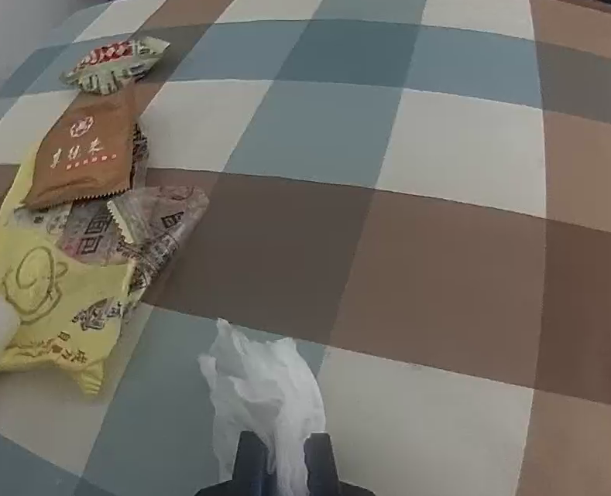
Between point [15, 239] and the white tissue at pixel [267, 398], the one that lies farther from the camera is point [15, 239].
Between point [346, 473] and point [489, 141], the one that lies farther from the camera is point [489, 141].
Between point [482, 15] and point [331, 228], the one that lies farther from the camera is point [482, 15].
